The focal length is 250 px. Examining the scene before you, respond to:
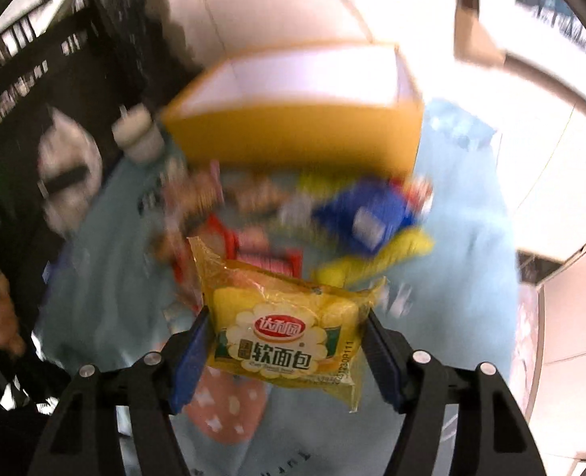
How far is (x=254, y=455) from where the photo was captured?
167 millimetres

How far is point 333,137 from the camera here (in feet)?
0.83

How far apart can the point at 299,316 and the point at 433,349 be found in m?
0.18

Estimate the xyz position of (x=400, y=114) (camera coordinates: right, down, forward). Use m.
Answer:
(0.106, -0.123, 0.205)

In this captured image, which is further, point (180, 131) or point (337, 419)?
point (180, 131)

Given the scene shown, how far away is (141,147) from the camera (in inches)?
14.19

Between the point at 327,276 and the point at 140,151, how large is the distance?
385mm

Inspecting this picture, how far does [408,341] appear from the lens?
0.20 m

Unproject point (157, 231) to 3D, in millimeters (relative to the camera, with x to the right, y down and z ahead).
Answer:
(-196, -11, 317)

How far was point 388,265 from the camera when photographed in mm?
246

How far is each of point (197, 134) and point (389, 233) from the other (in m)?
0.25

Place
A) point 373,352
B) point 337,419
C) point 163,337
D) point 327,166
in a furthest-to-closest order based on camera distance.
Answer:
point 327,166 → point 163,337 → point 337,419 → point 373,352

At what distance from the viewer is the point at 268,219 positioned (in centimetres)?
29.7

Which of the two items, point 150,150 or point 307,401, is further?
point 150,150

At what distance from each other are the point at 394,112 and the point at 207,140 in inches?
8.56

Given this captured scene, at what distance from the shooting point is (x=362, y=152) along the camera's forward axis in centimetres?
26.4

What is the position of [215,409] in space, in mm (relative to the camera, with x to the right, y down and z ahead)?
(-77, 172, 195)

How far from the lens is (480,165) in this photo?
0.29 m

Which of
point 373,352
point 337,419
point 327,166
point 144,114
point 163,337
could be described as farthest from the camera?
point 144,114

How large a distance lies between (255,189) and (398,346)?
265mm

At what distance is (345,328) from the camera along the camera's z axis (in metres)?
0.10

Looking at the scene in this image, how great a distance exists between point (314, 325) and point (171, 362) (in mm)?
59

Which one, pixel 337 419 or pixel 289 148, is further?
pixel 289 148
